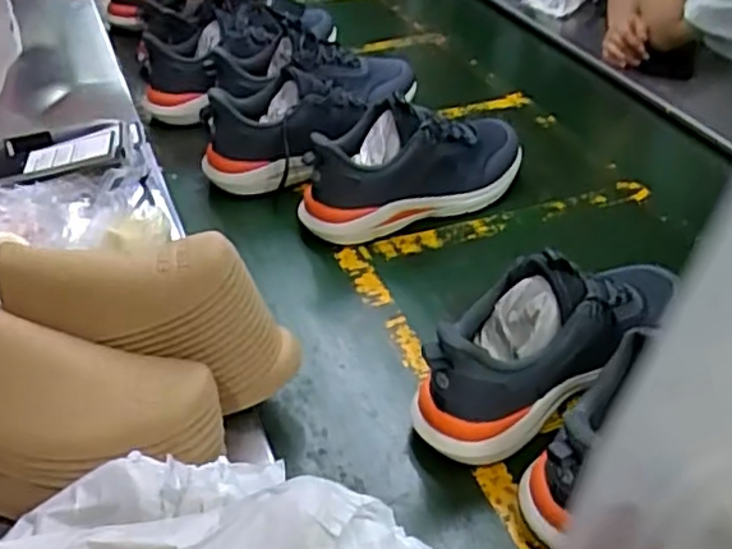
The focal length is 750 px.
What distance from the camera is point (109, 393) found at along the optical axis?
1.823ft

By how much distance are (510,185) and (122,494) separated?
0.73 m

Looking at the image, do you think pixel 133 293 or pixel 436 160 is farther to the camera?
pixel 436 160

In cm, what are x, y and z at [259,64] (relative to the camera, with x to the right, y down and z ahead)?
(-16.6, -33.0, 118.4)

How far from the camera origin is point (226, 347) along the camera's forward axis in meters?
0.62

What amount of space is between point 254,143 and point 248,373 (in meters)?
0.44

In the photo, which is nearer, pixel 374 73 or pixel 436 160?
pixel 436 160

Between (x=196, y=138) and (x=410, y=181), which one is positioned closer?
(x=410, y=181)

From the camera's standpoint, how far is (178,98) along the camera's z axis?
1.15 metres

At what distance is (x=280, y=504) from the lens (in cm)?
35.9

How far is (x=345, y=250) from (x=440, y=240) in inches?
4.76

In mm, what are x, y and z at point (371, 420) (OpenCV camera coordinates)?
(5, 136, 701)

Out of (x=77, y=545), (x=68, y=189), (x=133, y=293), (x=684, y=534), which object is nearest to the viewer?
(x=684, y=534)

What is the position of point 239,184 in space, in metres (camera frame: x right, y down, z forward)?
(-0.167, -0.119, 0.994)

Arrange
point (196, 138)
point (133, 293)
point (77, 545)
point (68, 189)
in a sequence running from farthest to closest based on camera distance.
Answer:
1. point (196, 138)
2. point (68, 189)
3. point (133, 293)
4. point (77, 545)

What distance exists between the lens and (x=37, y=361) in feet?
1.80

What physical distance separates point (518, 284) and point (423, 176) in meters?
0.29

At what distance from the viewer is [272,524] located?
34.7 centimetres

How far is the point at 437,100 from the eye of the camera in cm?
136.7

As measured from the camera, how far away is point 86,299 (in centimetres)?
58.0

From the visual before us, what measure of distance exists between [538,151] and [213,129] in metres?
0.46

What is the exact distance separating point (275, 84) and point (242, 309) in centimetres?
50.9

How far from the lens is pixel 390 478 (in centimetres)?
66.4
